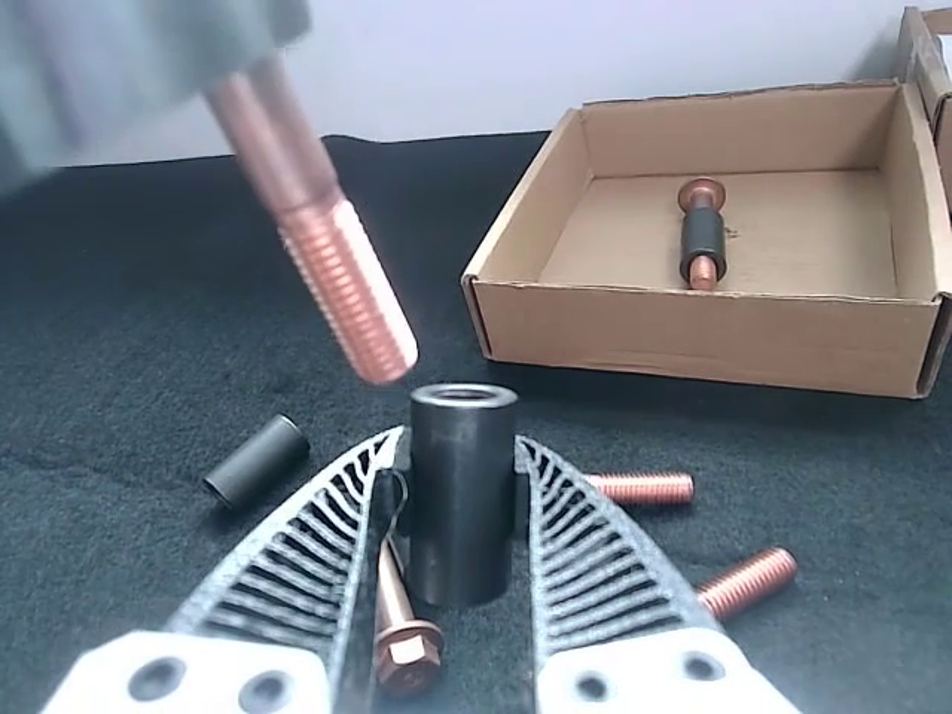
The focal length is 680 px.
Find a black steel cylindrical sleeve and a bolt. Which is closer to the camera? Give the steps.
Black steel cylindrical sleeve: at (461, 423), depth ≈ 11.7 cm
Bolt: at (759, 576), depth ≈ 17.8 cm
Comparison: 11.7 < 17.8
Closer to the camera: black steel cylindrical sleeve
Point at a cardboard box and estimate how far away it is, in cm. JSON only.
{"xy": [827, 301], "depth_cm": 21.3}
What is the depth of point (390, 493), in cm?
12.0
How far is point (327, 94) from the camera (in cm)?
50.8
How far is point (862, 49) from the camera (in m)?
0.37
